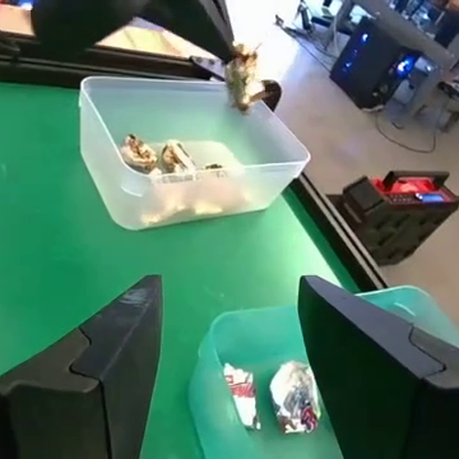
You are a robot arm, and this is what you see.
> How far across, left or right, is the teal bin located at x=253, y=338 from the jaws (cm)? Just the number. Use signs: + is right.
2
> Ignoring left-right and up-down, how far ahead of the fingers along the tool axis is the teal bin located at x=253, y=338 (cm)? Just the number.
12
